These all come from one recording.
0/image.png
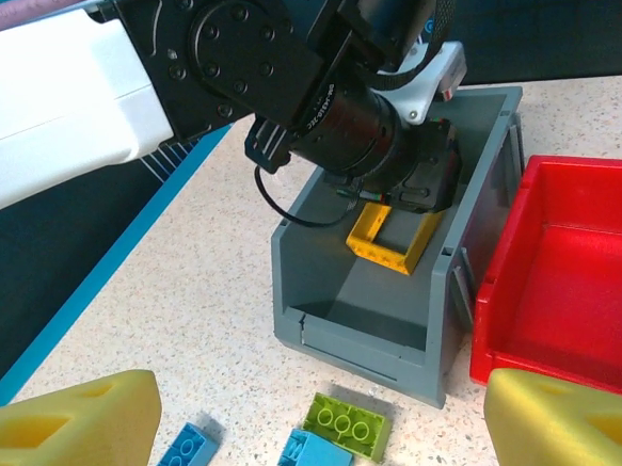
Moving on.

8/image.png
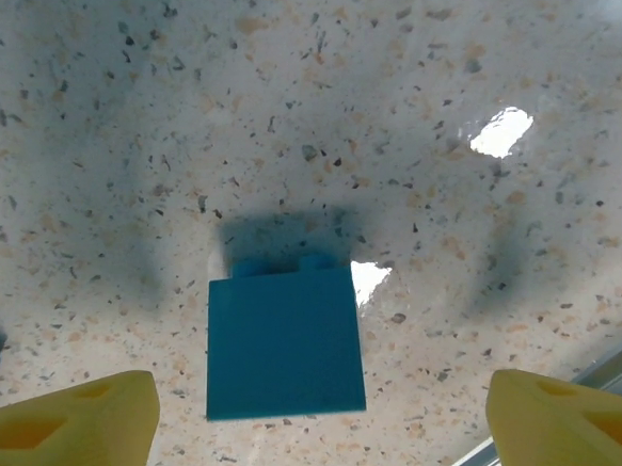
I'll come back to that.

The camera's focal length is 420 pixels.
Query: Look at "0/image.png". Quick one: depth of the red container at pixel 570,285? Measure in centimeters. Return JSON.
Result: {"result_cm": 33.4}
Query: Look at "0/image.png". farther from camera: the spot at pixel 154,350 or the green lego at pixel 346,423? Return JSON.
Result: {"result": "spot at pixel 154,350"}
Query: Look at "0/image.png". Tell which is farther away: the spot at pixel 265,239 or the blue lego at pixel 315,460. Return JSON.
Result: {"result": "spot at pixel 265,239"}
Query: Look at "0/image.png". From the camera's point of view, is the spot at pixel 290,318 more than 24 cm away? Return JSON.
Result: {"result": true}
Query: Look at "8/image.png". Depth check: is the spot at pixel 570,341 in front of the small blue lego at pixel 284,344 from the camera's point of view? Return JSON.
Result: {"result": false}
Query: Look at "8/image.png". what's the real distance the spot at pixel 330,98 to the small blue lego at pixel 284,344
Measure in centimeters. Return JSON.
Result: {"result_cm": 5.1}
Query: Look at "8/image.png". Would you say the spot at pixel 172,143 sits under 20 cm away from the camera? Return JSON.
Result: {"result": true}
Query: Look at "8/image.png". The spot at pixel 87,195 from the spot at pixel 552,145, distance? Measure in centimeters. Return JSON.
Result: {"result_cm": 10.4}
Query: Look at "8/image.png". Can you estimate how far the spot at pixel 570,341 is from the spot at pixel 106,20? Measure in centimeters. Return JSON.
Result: {"result_cm": 13.1}
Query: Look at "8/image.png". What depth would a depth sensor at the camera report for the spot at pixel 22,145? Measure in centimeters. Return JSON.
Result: {"result_cm": 9.2}
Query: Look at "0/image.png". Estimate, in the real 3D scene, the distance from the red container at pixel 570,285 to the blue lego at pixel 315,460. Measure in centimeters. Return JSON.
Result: {"result_cm": 24.4}
